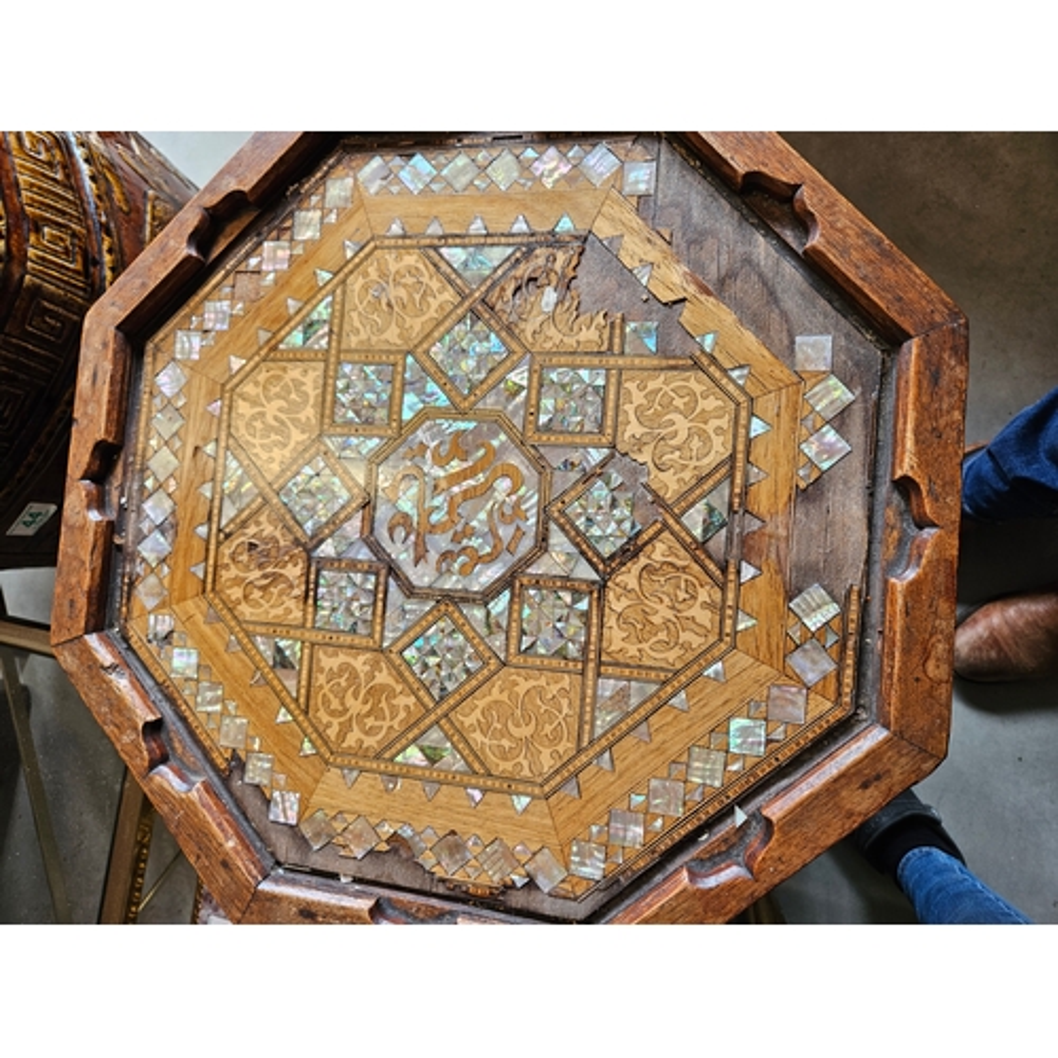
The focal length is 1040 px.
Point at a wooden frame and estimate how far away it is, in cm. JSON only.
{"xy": [775, 807], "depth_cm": 51.1}
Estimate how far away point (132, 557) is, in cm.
59.9
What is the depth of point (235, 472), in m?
0.589
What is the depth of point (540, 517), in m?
0.551
